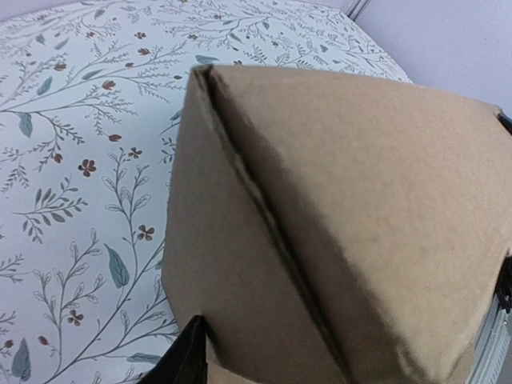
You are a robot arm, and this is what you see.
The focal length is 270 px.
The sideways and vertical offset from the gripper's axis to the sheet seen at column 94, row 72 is 18.0 centimeters to the left and 9.9 centimeters up.
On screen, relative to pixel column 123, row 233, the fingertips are lower.
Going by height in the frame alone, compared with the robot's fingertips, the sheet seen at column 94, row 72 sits higher.
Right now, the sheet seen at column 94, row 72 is 30.3 centimeters from the gripper tips.
